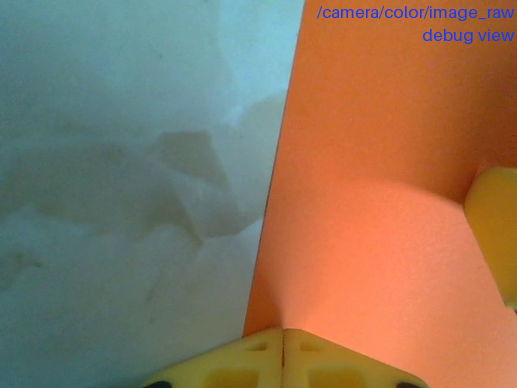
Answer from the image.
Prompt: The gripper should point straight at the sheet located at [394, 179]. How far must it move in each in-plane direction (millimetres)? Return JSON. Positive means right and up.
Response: {"right_mm": 28, "up_mm": 41}

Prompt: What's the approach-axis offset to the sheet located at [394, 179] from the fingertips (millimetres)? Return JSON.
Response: {"estimate_mm": 16}

